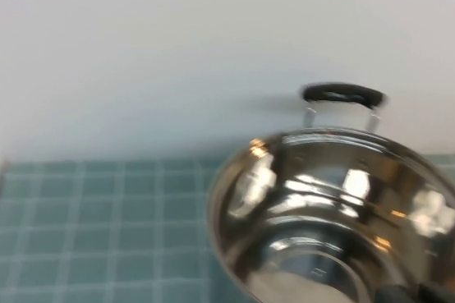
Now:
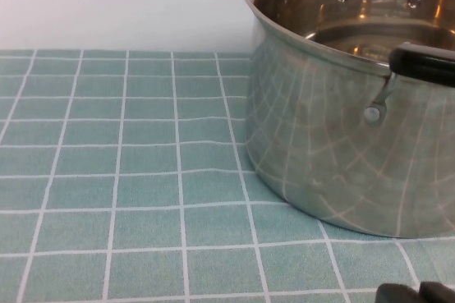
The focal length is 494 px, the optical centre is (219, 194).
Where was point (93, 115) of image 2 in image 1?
[88, 248]
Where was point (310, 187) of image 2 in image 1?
out of view
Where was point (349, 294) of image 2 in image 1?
out of view
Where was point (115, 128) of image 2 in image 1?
[105, 264]
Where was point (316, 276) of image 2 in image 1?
out of view
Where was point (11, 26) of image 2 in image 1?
[19, 141]
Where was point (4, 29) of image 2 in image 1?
[13, 143]
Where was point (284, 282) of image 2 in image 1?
out of view
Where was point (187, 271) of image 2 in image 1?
out of view
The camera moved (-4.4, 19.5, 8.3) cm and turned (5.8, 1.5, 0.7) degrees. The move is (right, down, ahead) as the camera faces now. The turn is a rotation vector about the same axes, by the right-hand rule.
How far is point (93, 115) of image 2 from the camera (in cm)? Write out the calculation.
Match in image 1: (88, 248)
Lens distortion: small
With the camera's turn undone = (88, 248) rotated by (-5.8, -1.5, -0.7) degrees = (73, 302)
Parallax in y = 302 - 115 = 187 px
Pixels from centre = 302 - 194 = 108 px
Depth = (focal length * move down - pixels from centre * move ahead) / parallax = (494 * 19.5 - 108 * 8.3) / 187 = (9633 - 896.4) / 187 = 8736.6 / 187 = 46.7 cm
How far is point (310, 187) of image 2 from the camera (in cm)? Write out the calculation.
Match in image 1: out of view, so can't triangulate
Estimated depth: about 34.8 cm
